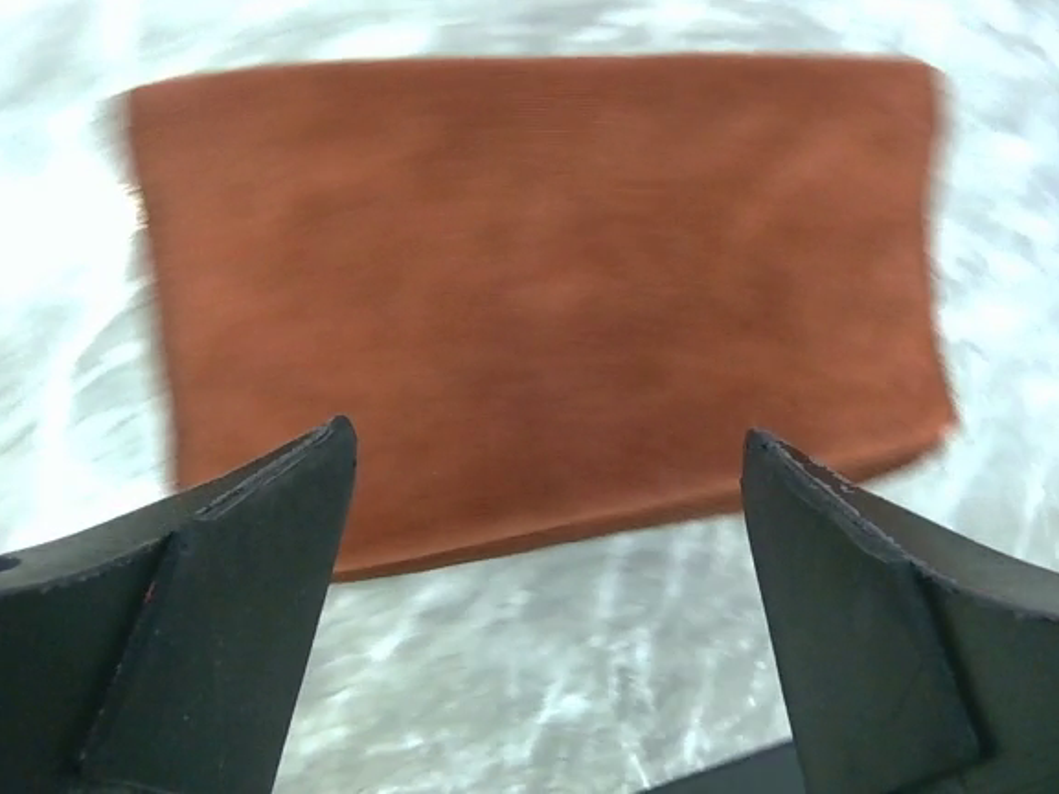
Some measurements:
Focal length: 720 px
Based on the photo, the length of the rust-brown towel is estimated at 0.301 m.
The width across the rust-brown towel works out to 0.180 m.
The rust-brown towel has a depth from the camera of 0.263 m.
